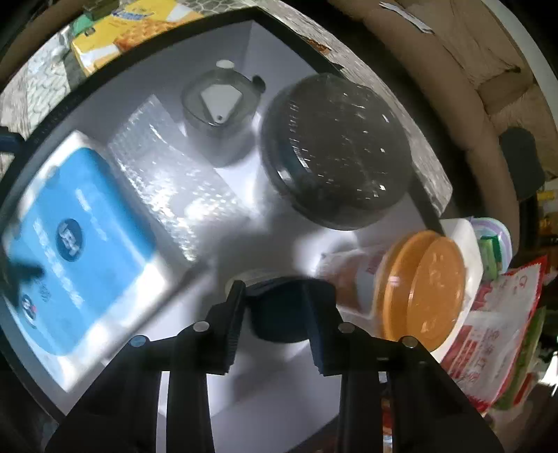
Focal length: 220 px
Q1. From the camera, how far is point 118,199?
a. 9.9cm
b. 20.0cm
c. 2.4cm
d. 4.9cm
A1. a

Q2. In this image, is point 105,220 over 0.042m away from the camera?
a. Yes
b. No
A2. a

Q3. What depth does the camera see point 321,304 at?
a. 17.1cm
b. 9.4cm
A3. b

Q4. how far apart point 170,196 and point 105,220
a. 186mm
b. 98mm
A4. b

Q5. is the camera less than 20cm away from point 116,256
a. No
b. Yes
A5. b

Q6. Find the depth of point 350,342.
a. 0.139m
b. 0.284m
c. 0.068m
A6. c

